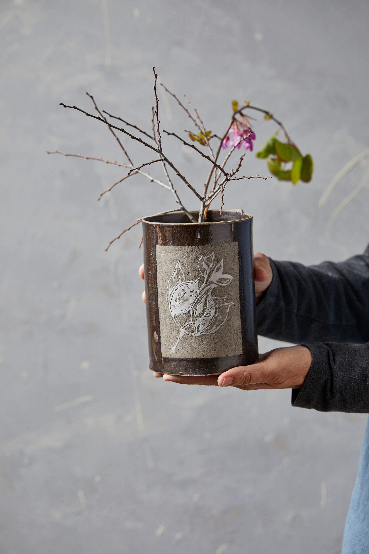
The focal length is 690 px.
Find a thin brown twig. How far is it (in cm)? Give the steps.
Position in the image: (143, 143)
Opposite edges: (61, 102), (201, 196)
Span in pixels = sqrt((201 - 61)^2 + (196 - 102)^2) = 169 px
True span: about 18.2 cm
Distance from the camera = focal length * true span / span in pixels = 690 * 18.2 / 169 = 74.3 cm
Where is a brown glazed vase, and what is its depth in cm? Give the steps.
Position in the image: (199, 292)
Opposite edges: (197, 212), (202, 374)
Span in pixels = sqrt((202 - 197)^2 + (374 - 212)^2) = 162 px
True span: about 18.0 cm
Distance from the camera = focal length * true span / span in pixels = 690 * 18.0 / 162 = 76.7 cm
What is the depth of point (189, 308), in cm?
76.1
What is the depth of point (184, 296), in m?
0.762
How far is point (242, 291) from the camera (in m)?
0.784
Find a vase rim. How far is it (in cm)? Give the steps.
Position in the image: (194, 214)
Opposite edges: (141, 220), (252, 216)
Span in pixels = sqrt((252 - 141)^2 + (220 - 216)^2) = 111 px
True span: about 13.1 cm
Distance from the camera = focal length * true span / span in pixels = 690 * 13.1 / 111 = 81.4 cm
